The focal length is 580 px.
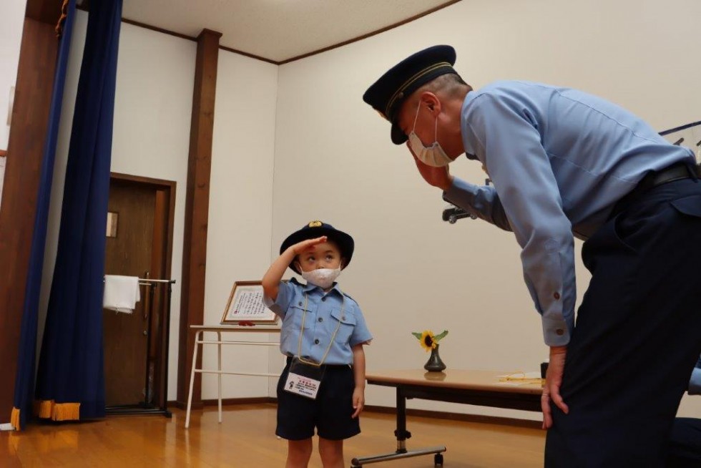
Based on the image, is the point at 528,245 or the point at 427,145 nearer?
the point at 528,245

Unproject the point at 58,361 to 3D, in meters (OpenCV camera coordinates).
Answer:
(-1.97, 0.86, 3.92)

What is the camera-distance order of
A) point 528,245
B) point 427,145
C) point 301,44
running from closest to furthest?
point 528,245
point 427,145
point 301,44

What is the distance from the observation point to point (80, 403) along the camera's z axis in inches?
154

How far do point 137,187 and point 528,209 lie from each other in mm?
4805

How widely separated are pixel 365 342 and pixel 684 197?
1.43 m

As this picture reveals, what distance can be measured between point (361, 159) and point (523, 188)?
4369 mm

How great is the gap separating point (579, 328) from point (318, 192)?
465 centimetres

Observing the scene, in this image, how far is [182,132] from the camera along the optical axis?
5398mm

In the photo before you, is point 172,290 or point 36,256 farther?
point 172,290

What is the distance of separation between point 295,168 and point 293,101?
71 centimetres

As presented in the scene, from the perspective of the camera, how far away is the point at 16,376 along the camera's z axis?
372cm

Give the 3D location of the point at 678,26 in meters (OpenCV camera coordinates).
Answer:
(2.03, -1.28, 3.60)

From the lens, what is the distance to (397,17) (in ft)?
16.9

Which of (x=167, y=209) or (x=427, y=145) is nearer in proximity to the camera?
(x=427, y=145)

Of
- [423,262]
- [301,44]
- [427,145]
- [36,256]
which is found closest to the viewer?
[427,145]

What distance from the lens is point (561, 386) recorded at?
90 centimetres

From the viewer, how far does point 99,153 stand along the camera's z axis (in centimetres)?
422

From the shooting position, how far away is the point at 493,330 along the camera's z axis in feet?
13.8

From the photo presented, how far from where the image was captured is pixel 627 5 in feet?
12.6

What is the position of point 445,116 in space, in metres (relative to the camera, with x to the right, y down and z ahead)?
(0.19, -0.23, 1.13)

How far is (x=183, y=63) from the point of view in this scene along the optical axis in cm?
550

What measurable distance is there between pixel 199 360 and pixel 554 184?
15.1ft
